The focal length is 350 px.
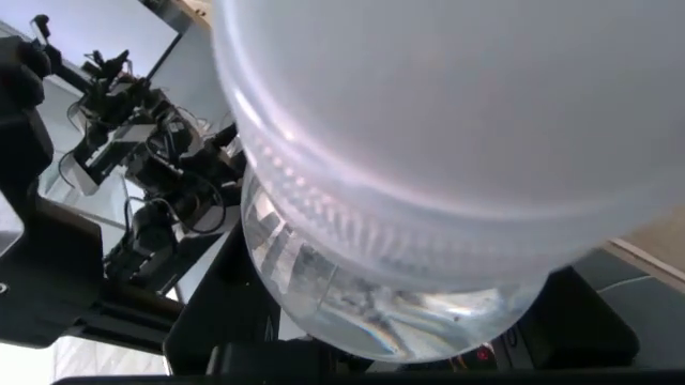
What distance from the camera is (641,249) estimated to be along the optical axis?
46.0 cm

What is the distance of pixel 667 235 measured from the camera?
451 millimetres

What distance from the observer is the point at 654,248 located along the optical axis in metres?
0.454

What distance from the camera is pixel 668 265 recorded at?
44.0 centimetres
